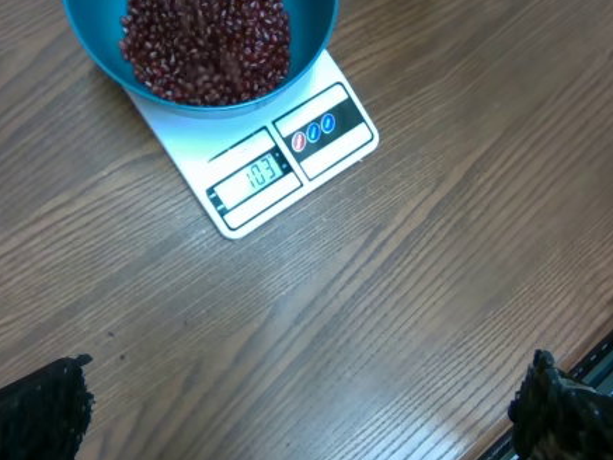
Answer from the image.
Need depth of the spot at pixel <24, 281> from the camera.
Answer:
The depth is 33.8cm.
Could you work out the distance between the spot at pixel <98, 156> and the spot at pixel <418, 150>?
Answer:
Somewhere around 26.5cm.
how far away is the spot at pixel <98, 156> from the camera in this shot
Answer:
Roughly 35.6cm.
